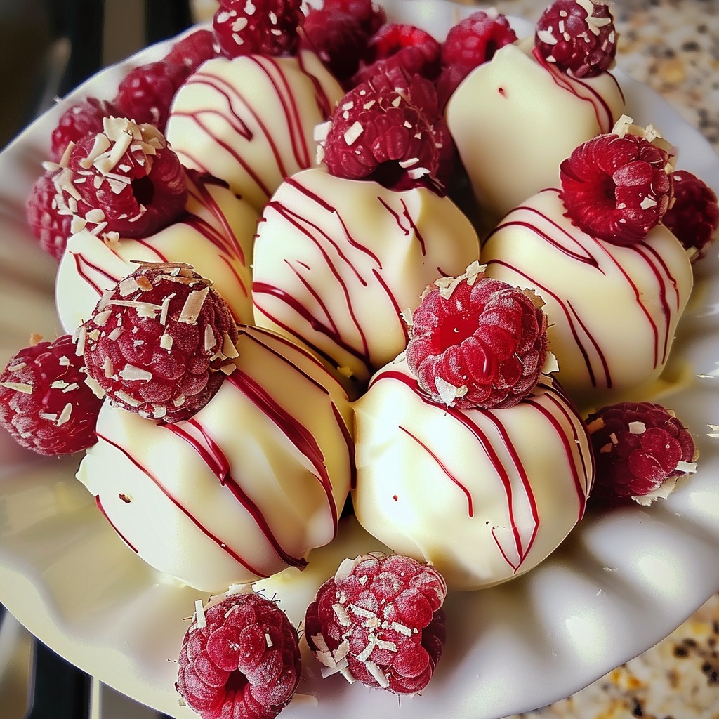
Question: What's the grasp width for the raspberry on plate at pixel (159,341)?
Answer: Probably around 0.8 inches.

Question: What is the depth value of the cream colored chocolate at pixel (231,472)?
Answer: Estimated at 5.8 inches.

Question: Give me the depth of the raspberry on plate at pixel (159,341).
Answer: Approximately 5.5 inches.

